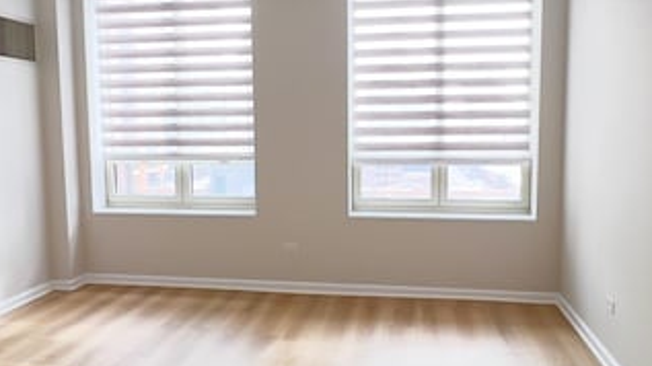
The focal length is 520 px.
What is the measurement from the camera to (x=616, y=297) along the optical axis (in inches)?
114

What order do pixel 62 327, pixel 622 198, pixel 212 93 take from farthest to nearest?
pixel 212 93 > pixel 62 327 > pixel 622 198

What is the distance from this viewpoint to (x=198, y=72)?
178 inches

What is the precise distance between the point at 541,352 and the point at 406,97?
83.2 inches

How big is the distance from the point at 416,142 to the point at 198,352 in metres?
2.27

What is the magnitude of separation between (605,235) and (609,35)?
1164mm

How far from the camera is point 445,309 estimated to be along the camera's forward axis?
4034 millimetres

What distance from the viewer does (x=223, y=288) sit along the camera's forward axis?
4581mm

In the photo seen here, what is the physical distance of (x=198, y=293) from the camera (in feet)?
14.8

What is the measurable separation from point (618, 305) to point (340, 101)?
2405 millimetres

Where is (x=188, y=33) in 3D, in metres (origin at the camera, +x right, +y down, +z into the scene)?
(-1.17, -1.29, 4.50)

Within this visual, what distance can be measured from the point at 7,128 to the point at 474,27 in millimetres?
3707

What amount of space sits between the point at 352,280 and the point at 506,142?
168 centimetres

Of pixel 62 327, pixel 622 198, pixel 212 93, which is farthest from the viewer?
pixel 212 93

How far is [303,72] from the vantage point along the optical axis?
4222 millimetres

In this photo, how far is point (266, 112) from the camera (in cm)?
431

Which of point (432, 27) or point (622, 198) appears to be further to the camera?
point (432, 27)

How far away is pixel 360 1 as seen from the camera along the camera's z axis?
4217 mm

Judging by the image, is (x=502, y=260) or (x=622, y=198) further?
(x=502, y=260)

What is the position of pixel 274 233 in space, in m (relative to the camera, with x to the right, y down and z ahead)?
(-0.42, 0.42, 4.45)

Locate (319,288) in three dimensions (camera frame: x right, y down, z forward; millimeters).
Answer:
(-43, 879, 4426)

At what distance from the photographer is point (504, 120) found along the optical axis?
411cm
